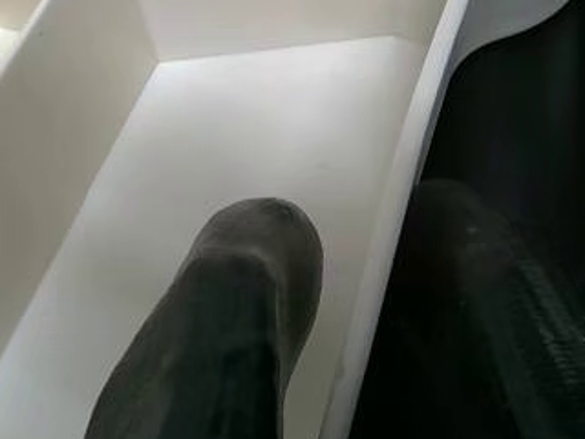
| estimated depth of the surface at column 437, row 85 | 10.0 cm |
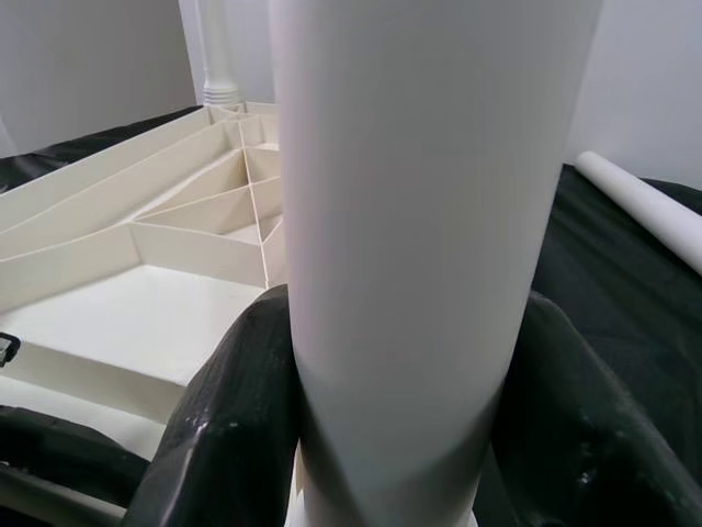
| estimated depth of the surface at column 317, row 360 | 6.1 cm |
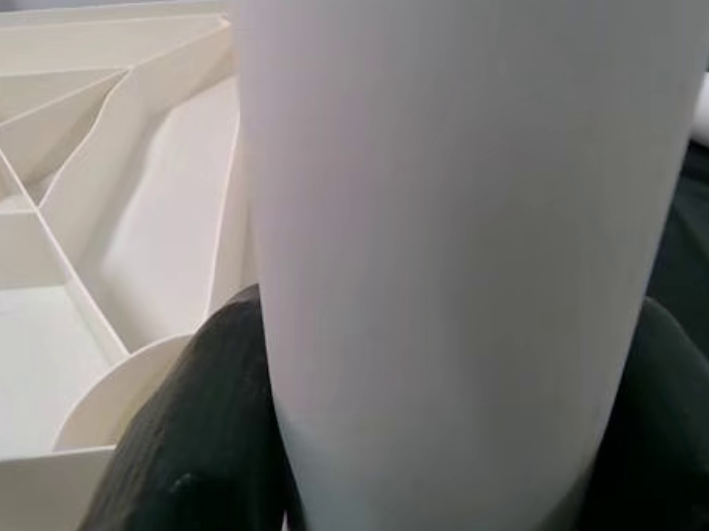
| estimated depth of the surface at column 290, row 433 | 6.2 cm |
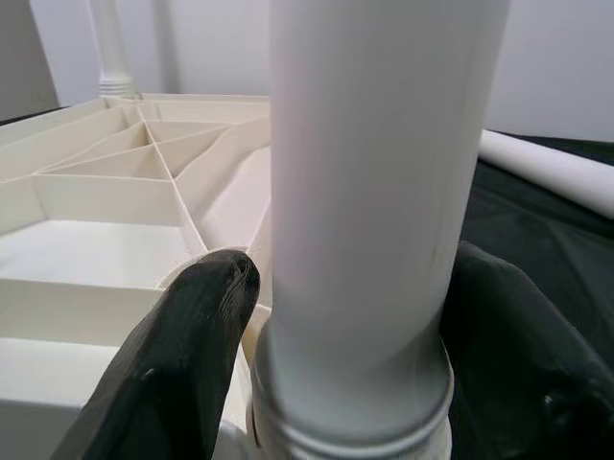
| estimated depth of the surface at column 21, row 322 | 16.1 cm |
